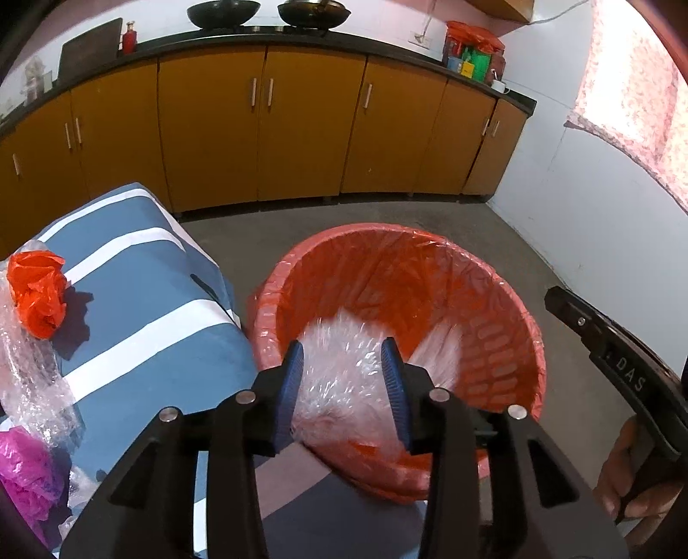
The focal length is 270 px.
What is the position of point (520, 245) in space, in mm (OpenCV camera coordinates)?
(1084, -208, 1355)

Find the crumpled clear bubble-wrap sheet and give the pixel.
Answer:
[344,387]

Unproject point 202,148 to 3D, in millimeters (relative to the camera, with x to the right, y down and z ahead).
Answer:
(-522, -483, 797)

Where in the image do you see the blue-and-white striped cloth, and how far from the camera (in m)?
[142, 301], 0.174 m

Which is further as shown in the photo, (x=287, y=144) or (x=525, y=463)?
(x=287, y=144)

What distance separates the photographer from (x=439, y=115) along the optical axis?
101.2cm

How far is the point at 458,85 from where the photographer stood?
904mm

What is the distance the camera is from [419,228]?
4.050 feet

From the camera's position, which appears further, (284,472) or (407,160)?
(407,160)

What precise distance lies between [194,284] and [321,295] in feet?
0.48

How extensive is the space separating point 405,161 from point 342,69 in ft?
1.81

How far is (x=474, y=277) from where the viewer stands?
298mm

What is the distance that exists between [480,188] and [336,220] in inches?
39.98

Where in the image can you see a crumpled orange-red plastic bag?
[39, 293]

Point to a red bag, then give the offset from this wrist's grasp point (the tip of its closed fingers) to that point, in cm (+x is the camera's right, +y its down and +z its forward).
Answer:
(494,344), offset (17.9, 4.3, 14.1)

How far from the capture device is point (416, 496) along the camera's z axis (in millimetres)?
112

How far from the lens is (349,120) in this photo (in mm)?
928

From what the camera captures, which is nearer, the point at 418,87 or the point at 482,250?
the point at 418,87

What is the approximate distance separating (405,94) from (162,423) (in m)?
1.21

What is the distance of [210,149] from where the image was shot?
81.3 cm

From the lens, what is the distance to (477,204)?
1.59m
